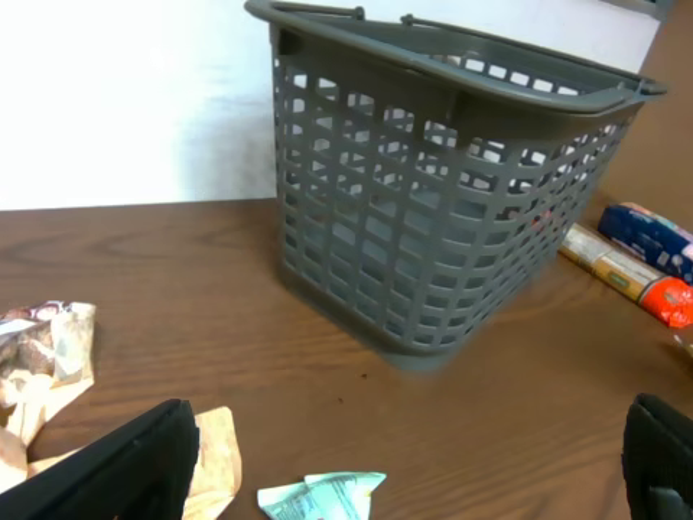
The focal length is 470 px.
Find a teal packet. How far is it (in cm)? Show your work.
Position in the image: (331, 497)
Edge pixels: (257, 496), (370, 496)
Size in the image = 370 - 257 = 113 px
Physical size: about 7.5 cm
Distance from the camera = focal length * physical size / size in the image = 470 * 7.5 / 113 = 31.2 cm
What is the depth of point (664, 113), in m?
0.94
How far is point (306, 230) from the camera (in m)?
0.44
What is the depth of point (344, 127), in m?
0.36
